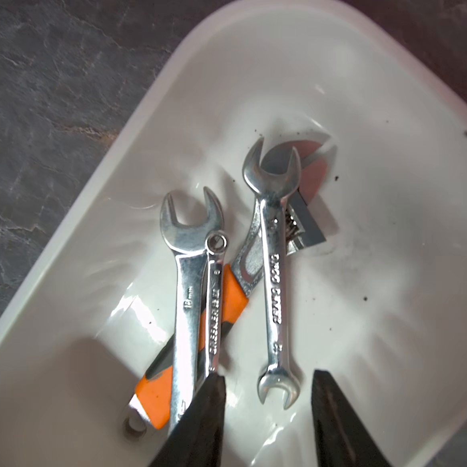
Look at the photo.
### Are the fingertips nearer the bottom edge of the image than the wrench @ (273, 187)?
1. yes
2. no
1.

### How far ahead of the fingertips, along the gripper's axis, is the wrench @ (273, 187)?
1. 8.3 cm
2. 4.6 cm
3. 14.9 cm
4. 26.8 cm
1.

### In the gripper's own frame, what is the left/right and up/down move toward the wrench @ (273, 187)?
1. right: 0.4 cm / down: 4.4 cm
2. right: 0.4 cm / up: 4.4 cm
2.

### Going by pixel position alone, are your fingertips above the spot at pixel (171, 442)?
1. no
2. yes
2.

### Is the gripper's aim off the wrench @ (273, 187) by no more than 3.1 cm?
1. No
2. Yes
1.

